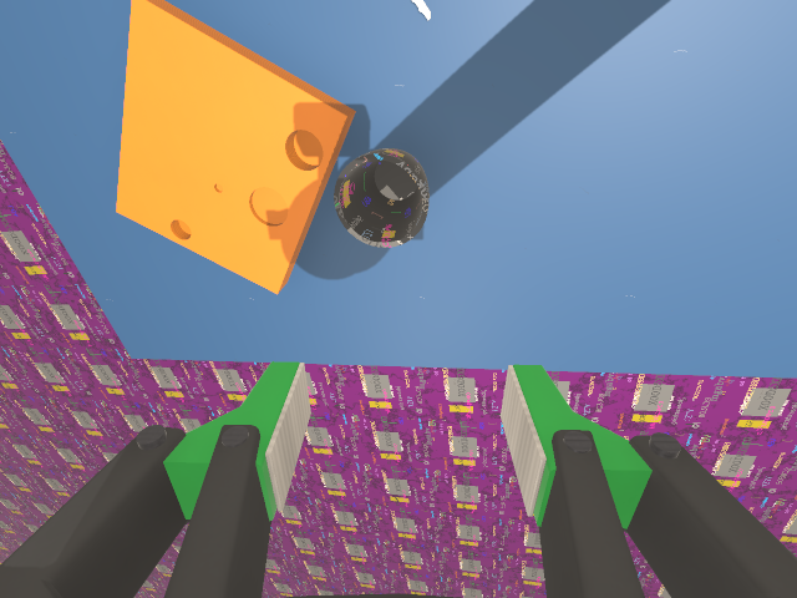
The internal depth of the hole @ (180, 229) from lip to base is 14 mm.
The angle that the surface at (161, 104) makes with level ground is 0 deg.
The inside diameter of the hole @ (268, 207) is 39 mm.
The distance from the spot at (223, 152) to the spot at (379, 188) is 143 mm.
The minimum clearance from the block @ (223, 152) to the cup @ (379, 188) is 25 mm.
